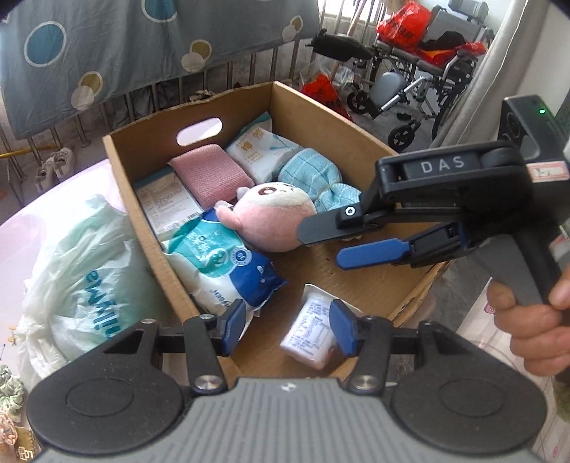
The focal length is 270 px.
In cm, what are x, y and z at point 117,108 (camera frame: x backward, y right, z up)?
(-107.9, -91.4, 71.7)

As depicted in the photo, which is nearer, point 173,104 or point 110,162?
point 110,162

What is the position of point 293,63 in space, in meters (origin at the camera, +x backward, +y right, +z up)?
(-1.467, 0.037, 1.170)

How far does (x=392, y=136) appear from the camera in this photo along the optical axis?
1296 millimetres

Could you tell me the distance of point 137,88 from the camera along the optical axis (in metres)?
1.018

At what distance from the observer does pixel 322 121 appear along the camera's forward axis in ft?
1.115

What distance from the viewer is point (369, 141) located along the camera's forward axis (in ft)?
0.966

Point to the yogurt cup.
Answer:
(309,332)

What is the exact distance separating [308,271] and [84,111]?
1451mm

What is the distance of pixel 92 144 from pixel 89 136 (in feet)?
0.188

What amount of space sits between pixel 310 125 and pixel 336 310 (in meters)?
0.314

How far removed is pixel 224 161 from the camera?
36.4 cm

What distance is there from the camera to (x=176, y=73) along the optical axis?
42.65 inches

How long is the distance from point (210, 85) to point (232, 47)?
26.9 centimetres

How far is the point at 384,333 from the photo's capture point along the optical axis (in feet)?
0.280

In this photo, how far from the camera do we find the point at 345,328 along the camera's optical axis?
105mm

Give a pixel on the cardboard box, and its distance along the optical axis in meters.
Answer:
[359, 139], 0.305 meters

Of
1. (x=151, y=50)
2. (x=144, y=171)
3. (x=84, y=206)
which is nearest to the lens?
(x=84, y=206)

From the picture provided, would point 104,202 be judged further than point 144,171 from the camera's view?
No
